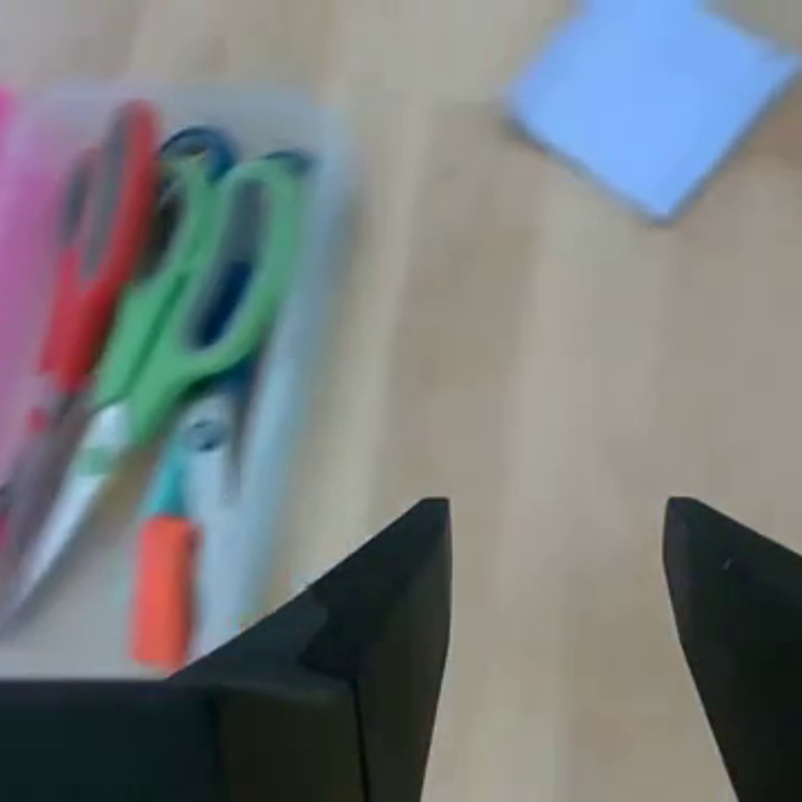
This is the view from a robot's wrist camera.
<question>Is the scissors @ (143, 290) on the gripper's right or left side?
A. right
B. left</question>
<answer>B.</answer>
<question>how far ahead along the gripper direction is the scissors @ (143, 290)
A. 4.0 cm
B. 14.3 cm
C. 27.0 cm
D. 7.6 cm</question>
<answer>B.</answer>
